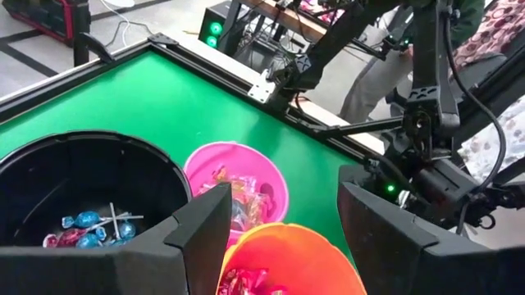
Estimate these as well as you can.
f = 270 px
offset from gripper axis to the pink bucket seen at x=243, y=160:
left by 4 centimeters, then down by 10 centimeters
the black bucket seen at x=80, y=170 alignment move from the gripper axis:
left by 23 centimeters, then down by 8 centimeters
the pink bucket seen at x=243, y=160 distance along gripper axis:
29 centimeters
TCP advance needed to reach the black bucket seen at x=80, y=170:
19 centimeters
